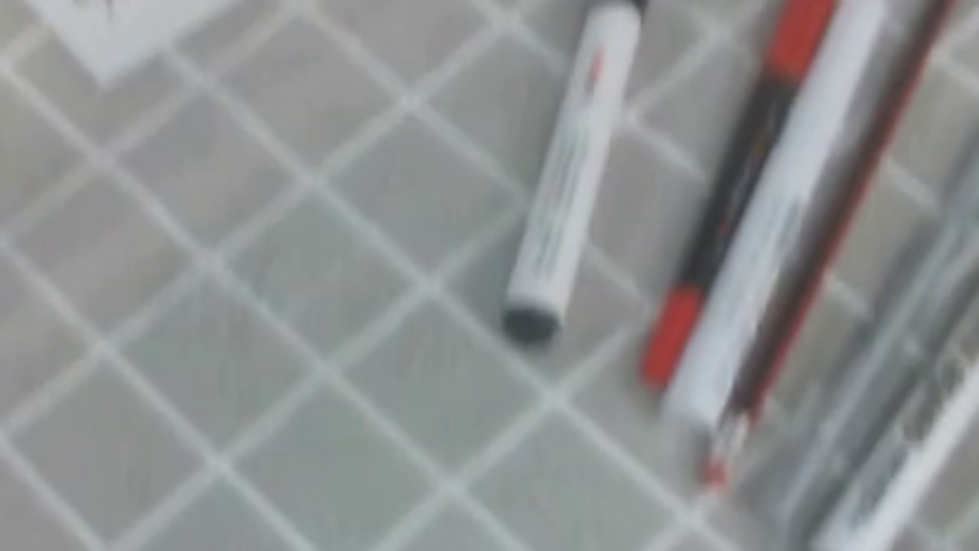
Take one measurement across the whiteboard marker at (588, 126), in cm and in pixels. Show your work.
Actual size ~ 1.6 cm
Edges: (559, 118), (614, 133)
Size in pixels = sqrt((614 - 559)**2 + (133 - 118)**2) = 57 px
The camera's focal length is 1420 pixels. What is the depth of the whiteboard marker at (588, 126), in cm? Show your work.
Depth = focal length * actual size / size in pixels = 1420 * 1.6 / 57 = 39.9 cm
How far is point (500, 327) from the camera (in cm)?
38.6
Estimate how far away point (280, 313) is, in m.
0.390
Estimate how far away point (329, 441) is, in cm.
37.6
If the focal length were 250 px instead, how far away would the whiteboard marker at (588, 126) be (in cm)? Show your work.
Depth = focal length * actual size / size in pixels = 250 * 1.6 / 57 = 7.0 cm
